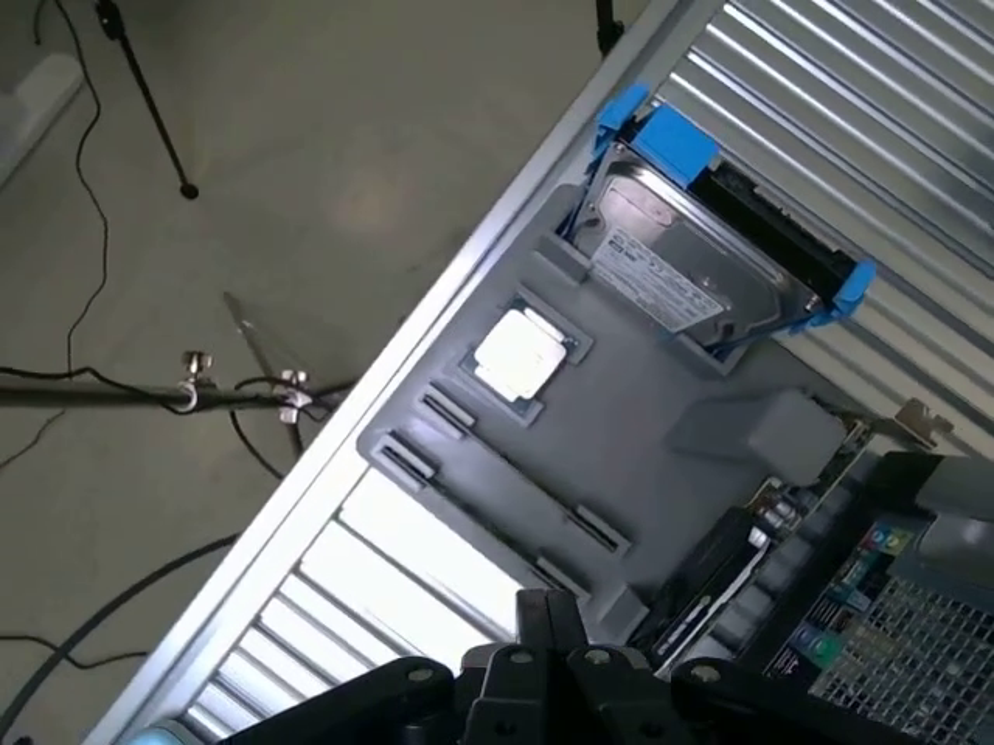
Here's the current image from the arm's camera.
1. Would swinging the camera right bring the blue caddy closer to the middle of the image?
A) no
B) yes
B
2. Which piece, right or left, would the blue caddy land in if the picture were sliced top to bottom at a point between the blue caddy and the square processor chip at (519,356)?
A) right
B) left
A
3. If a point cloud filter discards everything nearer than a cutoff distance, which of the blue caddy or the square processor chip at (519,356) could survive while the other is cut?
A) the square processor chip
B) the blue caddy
A
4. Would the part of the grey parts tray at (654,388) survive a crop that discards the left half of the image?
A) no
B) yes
B
